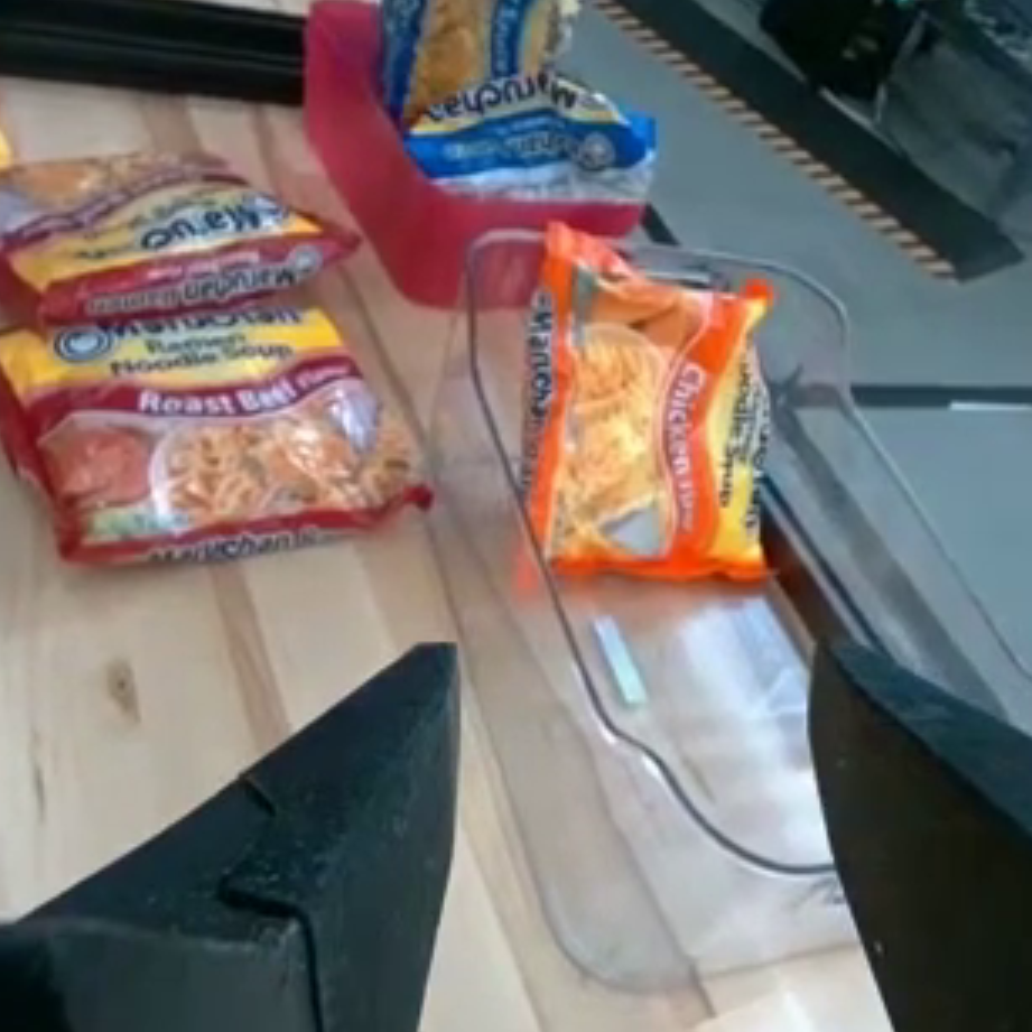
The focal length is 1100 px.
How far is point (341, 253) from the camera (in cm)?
48.5
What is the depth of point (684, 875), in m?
0.368
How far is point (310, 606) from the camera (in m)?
0.390
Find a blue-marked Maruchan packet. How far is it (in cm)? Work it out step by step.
Position in the image: (532, 139)
Endpoints: (408, 131), (653, 139)
Apparent span = sqrt((653 - 408)^2 + (139 - 131)^2) = 245 px
True span: about 11.2 cm
Distance from the camera = focal length * true span / apparent span = 1100 * 11.2 / 245 = 50.3 cm
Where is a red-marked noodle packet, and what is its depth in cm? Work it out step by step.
Position in the image: (203, 438)
Endpoints: (8, 454), (400, 421)
Apparent span = sqrt((400 - 8)^2 + (454 - 421)^2) = 393 px
True span: about 14.0 cm
Distance from the camera = focal length * true span / apparent span = 1100 * 14.0 / 393 = 39.2 cm
